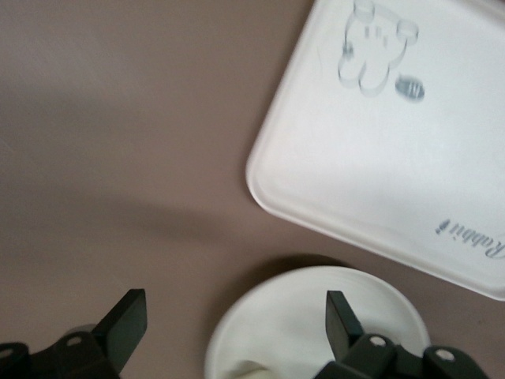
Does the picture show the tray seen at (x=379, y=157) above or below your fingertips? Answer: Above
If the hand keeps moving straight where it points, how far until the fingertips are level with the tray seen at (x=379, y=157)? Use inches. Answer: 4.2 inches
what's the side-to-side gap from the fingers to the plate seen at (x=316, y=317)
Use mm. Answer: Right by 68 millimetres
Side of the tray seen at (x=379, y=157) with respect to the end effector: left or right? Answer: Right
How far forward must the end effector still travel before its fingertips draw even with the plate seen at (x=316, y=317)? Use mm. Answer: 118 millimetres
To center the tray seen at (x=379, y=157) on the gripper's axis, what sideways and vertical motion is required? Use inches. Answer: Right by 4.6 inches and up by 3.3 inches
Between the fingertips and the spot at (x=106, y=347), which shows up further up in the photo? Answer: The fingertips
